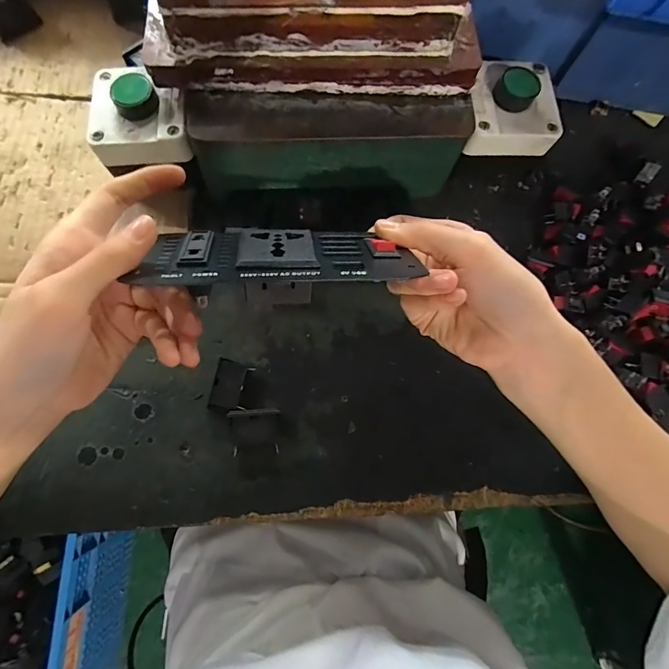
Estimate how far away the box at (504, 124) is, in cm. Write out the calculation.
Edge pixels: (473, 111), (559, 111)
Physical span: about 6.3 cm
Span in the image = 559 - 473 = 86 px
Focal length: about 380 px
Depth = focal length * physical span / span in the image = 380 * 6.3 / 86 = 27.8 cm
